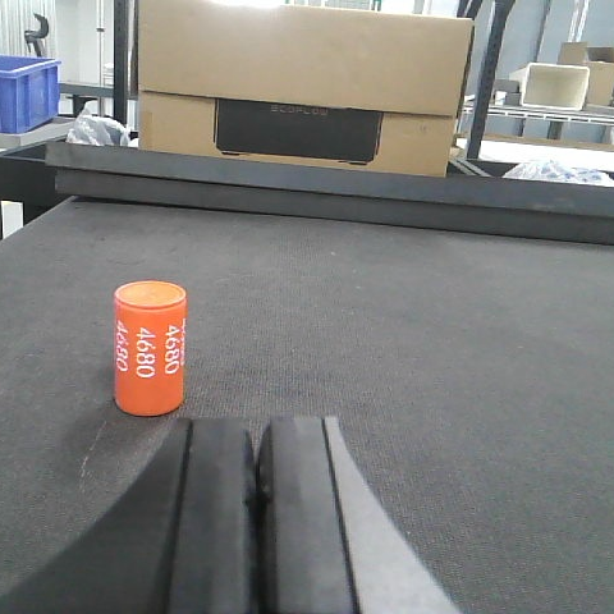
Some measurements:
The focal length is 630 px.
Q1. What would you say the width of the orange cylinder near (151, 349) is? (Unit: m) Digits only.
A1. 0.044

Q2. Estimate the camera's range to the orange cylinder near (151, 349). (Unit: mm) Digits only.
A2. 388

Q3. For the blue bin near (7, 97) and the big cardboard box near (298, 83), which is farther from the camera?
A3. blue bin

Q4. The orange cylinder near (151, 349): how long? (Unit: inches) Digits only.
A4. 3.4

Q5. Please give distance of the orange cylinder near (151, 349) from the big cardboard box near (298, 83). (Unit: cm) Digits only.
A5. 60.2

